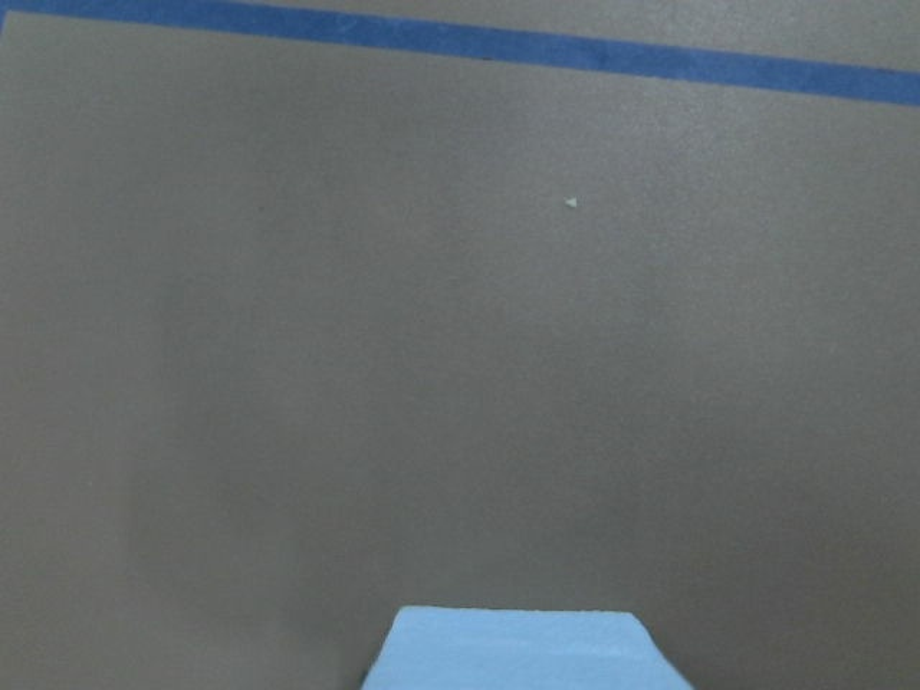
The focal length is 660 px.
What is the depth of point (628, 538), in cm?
17.1
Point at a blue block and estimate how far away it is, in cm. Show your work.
Location: (436, 647)
Opposite edges: (384, 648), (656, 648)
Span in the image = 656 − 384 = 272 px
Actual span ≈ 5.9 cm
Depth = focal length × actual span ÷ span in the image = 660 × 5.9 ÷ 272 = 14.3 cm
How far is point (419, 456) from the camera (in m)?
0.176
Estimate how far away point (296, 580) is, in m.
0.173
